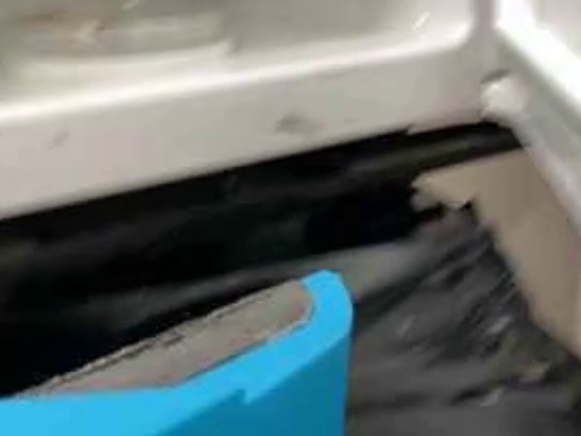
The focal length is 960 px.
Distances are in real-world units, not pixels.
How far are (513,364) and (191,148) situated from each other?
5.17 inches

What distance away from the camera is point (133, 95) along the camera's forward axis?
32.3 centimetres

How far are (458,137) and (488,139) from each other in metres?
0.015

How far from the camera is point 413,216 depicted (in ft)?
1.386

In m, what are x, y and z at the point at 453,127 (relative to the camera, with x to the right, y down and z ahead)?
(0.074, -0.041, 0.431)

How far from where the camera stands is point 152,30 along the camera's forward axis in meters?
0.367

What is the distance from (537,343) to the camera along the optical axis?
0.299 meters

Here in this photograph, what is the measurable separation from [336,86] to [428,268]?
0.081 meters

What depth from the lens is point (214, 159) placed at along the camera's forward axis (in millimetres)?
343

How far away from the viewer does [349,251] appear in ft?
1.327

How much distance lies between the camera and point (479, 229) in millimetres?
372

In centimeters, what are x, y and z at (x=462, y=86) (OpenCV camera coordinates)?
(7.6, -5.8, 41.8)

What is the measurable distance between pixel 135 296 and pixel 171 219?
0.030m

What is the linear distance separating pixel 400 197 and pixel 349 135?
1.84 inches

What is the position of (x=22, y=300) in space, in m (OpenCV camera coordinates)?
(-0.089, 0.027, 0.327)

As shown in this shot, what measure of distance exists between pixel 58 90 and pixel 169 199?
55 millimetres

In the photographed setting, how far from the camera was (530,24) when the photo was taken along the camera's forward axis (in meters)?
0.371

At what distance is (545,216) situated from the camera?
0.481 meters
